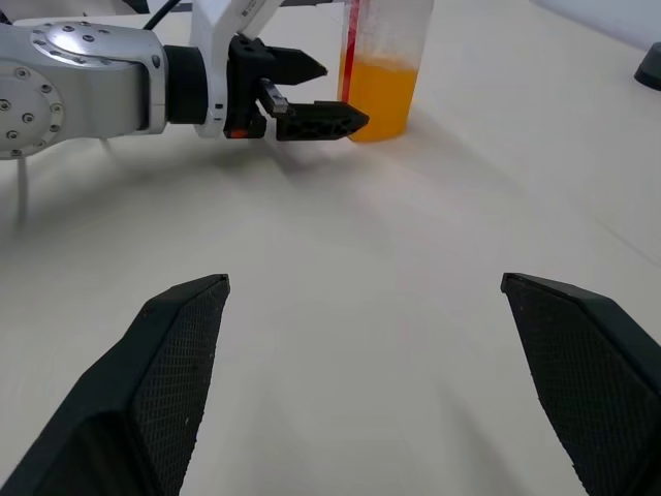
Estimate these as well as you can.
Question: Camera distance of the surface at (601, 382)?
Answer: Approx. 67 millimetres

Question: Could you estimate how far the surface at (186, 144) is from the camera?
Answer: Approx. 322 millimetres

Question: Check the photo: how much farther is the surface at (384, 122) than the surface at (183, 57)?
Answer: Approx. 85 millimetres

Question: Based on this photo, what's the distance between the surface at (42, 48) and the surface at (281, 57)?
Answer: Approx. 143 millimetres

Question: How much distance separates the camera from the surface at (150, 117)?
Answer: Approx. 261 millimetres

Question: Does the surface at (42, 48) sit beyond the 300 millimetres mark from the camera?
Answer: No

